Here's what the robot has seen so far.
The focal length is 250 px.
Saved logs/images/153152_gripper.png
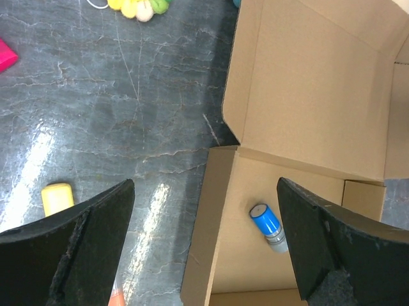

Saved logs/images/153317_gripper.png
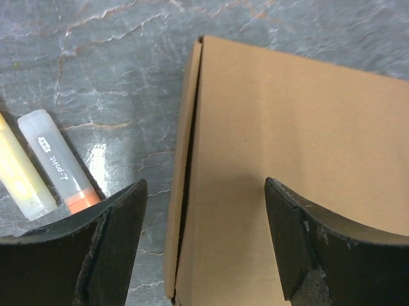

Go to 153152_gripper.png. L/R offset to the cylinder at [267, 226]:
Right: 8 cm.
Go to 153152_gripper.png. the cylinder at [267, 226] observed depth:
31 cm.
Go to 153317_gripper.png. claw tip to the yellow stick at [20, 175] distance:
15 cm.
